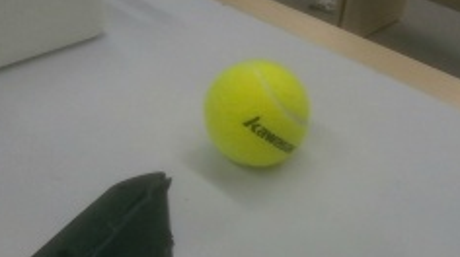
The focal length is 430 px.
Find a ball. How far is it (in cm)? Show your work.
Position in the image: (258, 113)
Opposite edges: (209, 89), (305, 137)
Size in the image = sqrt((305 - 209)^2 + (137 - 89)^2) = 107 px
Physical size: about 6.5 cm
Distance from the camera = focal length * physical size / size in the image = 430 * 6.5 / 107 = 26.1 cm
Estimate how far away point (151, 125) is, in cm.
30.4
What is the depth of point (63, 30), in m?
0.352
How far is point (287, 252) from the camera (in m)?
0.239
